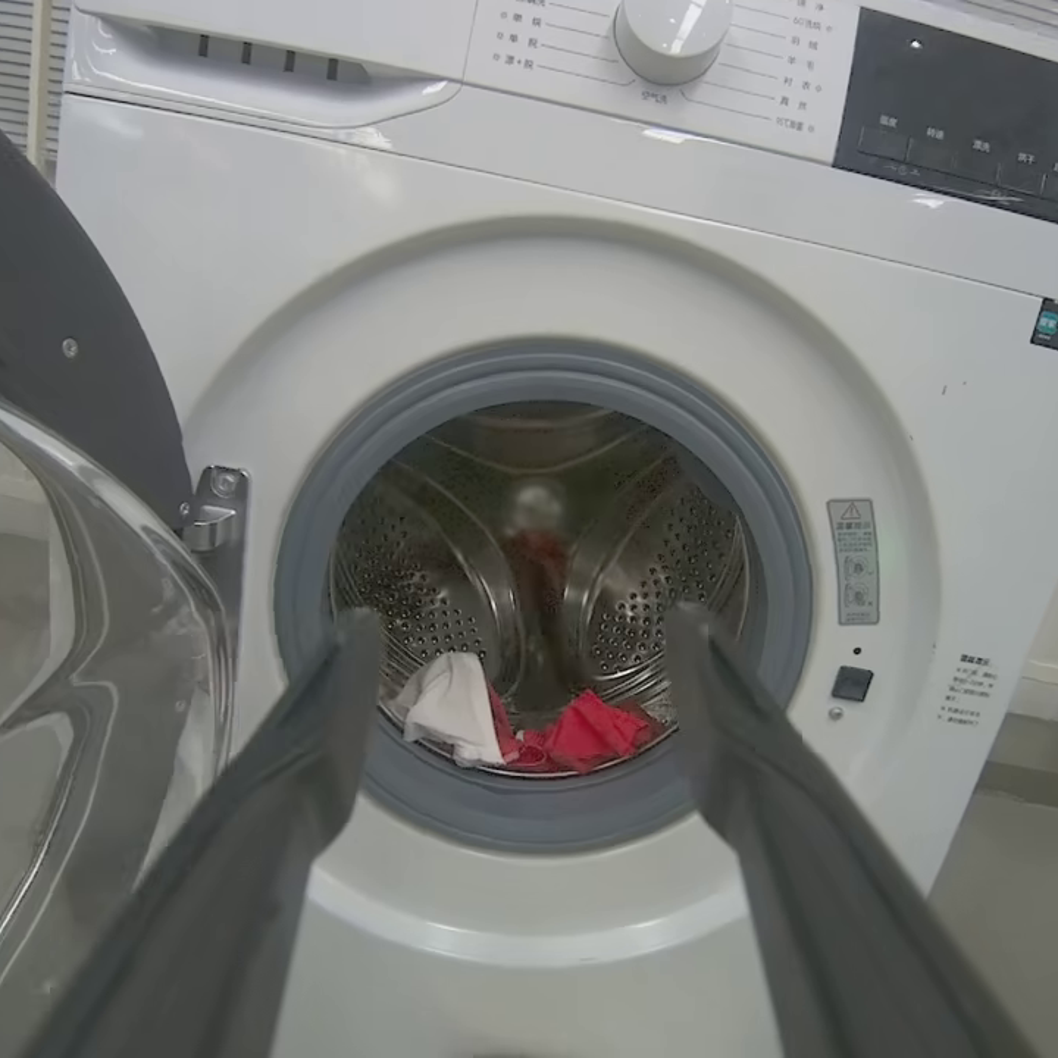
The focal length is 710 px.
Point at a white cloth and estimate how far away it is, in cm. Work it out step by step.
Pixel: (444, 710)
Edges: (404, 723), (489, 705)
Size in pixels = sqrt((489 - 404)^2 + (723 - 705)^2) = 87 px
Physical size ≈ 6.7 cm
Distance = focal length * physical size / size in pixels = 710 * 6.7 / 87 = 54.7 cm
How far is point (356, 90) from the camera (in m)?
0.366
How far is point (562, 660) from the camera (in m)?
0.845
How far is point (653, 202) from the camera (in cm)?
37.3
